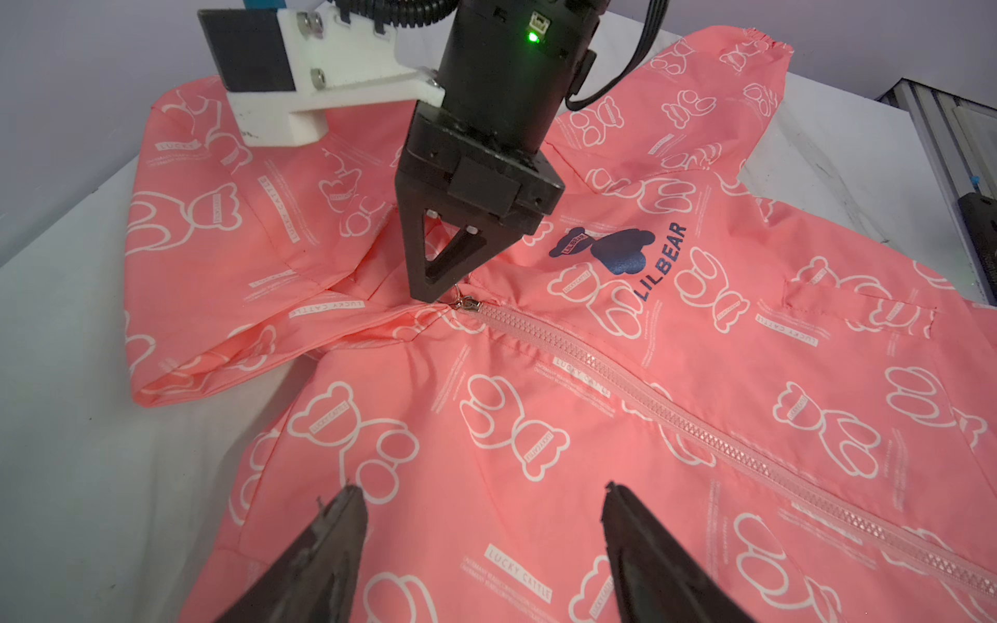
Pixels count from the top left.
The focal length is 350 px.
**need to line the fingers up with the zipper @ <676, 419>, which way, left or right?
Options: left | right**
right

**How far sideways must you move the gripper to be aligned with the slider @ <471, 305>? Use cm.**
1.4 centimeters left

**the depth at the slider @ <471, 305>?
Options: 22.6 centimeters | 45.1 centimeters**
22.6 centimeters

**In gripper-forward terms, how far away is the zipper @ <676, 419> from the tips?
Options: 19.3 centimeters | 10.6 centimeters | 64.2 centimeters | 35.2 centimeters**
10.6 centimeters

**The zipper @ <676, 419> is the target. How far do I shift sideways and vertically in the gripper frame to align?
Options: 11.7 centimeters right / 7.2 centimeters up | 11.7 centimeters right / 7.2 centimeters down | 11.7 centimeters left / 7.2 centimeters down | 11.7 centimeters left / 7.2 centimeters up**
11.7 centimeters right / 7.2 centimeters down

